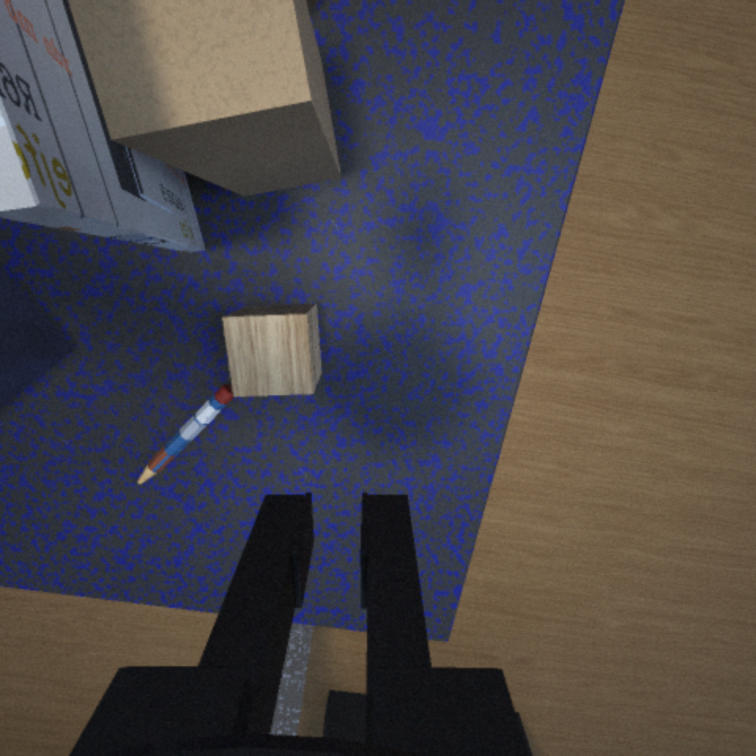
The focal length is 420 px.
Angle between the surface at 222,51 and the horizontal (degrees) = 0
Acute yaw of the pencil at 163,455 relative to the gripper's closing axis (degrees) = 44
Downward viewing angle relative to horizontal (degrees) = 73
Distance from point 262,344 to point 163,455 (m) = 0.121
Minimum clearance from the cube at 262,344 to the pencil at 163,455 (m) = 0.016
